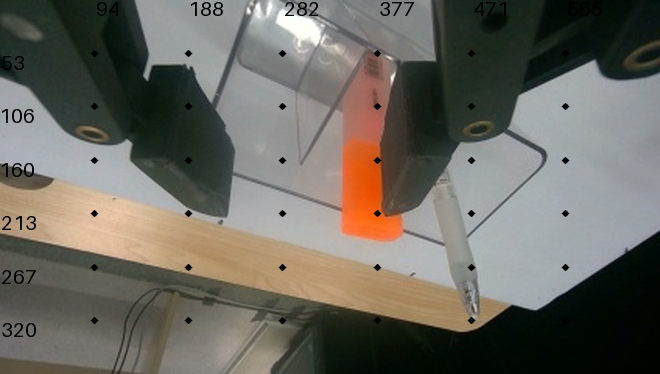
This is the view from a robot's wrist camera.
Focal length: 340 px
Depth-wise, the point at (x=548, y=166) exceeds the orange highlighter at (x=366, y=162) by 13.2 cm.
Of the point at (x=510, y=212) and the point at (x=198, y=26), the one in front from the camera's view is the point at (x=198, y=26).
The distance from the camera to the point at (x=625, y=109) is 24.9 cm.
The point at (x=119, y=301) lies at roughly 143.5 cm from the camera.
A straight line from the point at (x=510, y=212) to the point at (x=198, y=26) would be 28.7 cm long.
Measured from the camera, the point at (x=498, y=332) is 116.2 cm away.
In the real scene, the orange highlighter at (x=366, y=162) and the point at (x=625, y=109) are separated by 23.4 cm, point to point.
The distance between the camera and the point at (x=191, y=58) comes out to 19.6 cm.
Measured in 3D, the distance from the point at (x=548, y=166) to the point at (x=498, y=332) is 110.4 cm.
